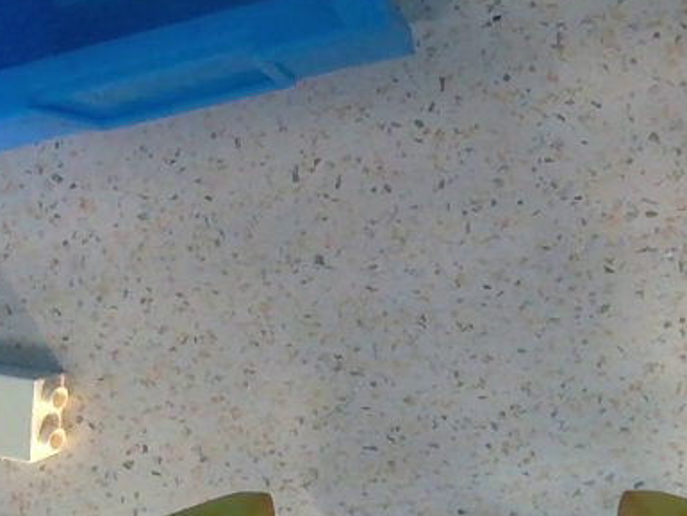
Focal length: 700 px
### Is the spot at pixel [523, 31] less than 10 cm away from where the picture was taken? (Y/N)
N

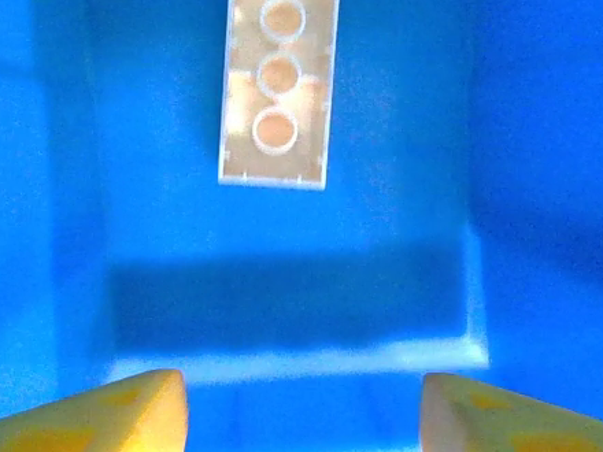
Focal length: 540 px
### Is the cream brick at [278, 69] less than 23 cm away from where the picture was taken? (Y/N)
Y

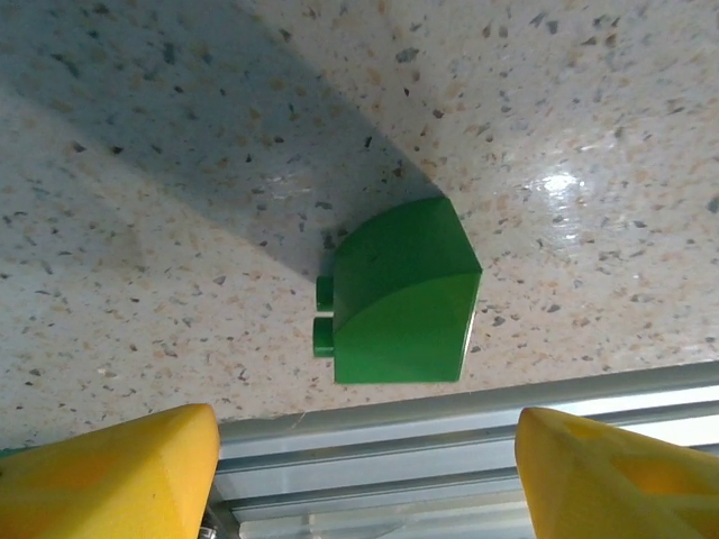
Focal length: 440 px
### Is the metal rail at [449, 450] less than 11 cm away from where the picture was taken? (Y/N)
N

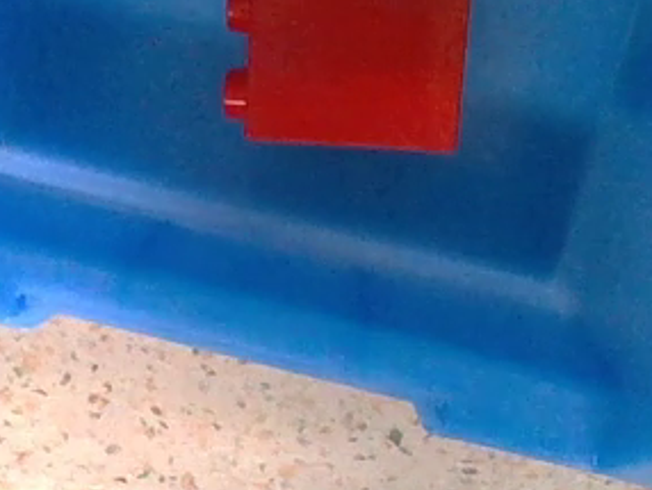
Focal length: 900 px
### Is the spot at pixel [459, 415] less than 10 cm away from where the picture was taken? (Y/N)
N

